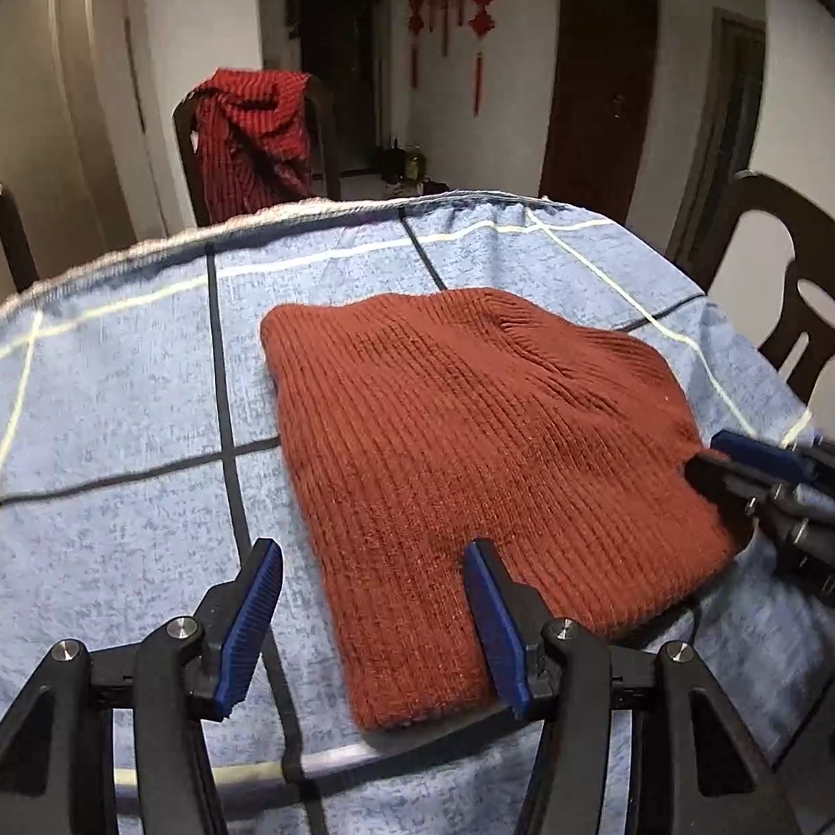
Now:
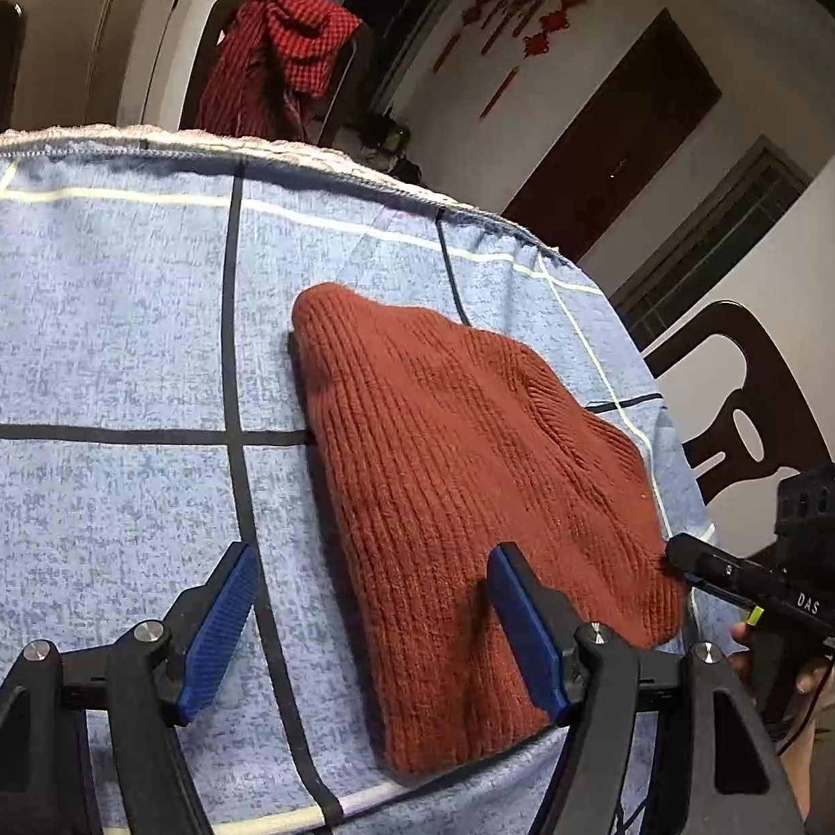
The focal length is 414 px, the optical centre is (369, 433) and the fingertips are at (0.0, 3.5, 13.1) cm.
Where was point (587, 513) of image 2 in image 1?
[582, 421]
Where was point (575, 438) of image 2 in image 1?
[562, 354]
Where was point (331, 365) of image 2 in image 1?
[279, 371]
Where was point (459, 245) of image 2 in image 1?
[430, 231]
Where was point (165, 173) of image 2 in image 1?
[153, 275]
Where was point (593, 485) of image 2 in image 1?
[591, 393]
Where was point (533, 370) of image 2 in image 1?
[502, 308]
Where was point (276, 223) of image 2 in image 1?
[248, 279]
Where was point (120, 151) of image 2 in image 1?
[113, 273]
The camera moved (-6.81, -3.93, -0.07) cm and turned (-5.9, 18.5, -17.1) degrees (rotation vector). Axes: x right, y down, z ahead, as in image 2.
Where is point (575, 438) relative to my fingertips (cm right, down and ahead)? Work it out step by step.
In image 1: (562, 354)
Lens distortion: large, but it mostly cancels out here
With the camera's turn undone = (562, 354) rotated by (5.9, -18.5, 17.1) degrees = (439, 356)
Shift in x = 439 - 575 = -136 px
Pixels from centre = 439 - 369 = 70 px
Depth = (focal length · move right - pixels from centre · move ahead) / shift = (414 · (-6.81) - 70 · (-0.07)) / (-136) = (-2819.34 - (-4.9)) / (-136) = -2814.44 / (-136) = 20.7 cm
Right of the camera ≈ 11.3 cm
Down from the camera ≈ 0.3 cm
From the fingertips = (right, down, depth) - fingertips = (11.3, 0.3, 20.7) - (0.0, 3.5, 13.1) = (11.3, -3.2, 7.6) cm
Between the fingers? no
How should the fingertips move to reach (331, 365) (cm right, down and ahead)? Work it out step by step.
In image 1: (279, 371)
Lens distortion: small
With the camera's turn undone = (279, 371) rotated by (5.9, -18.5, 17.1) degrees = (154, 266)
Shift in x = 154 - 331 = -177 px
Pixels from centre = 154 - 369 = -215 px
Depth = (focal length · move right - pixels from centre · move ahead) / shift = (414 · (-6.81) - (-215) · (-0.07)) / (-177) = (-2819.34 - 15.05) / (-177) = -2834.39 / (-177) = 16.0 cm
Right of the camera = (x - centre x) · depth / focal length = (331 - 369) · 16.0 / 414 = -1.5 cm
Down from the camera = (y - centre y) · depth / focal length = (365 - 433) · 16.0 / 414 = -2.6 cm
From the fingertips = (right, down, depth) - fingertips = (-1.5, -2.6, 16.0) - (0.0, 3.5, 13.1) = (-1.5, -6.1, 2.9) cm
Between the fingers? no
